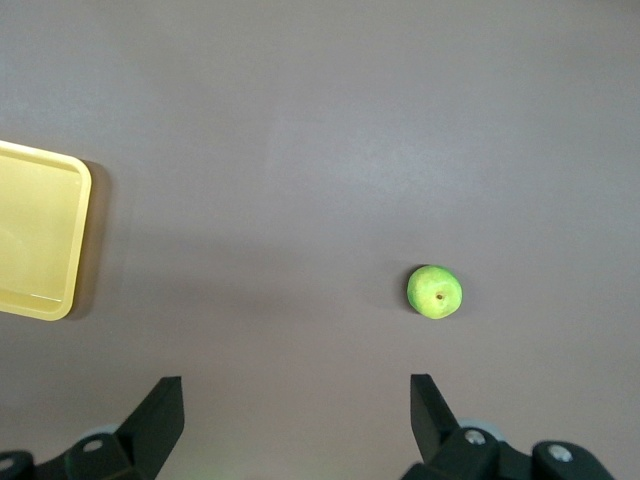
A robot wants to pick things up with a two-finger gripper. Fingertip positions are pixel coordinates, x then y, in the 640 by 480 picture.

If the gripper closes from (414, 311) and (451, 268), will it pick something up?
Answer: Yes

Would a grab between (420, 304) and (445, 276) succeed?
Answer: No

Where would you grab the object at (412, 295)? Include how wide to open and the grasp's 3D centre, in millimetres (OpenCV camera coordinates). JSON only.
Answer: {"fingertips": [[413, 311], [451, 268]], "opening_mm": 90, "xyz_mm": [171, 76, 602]}

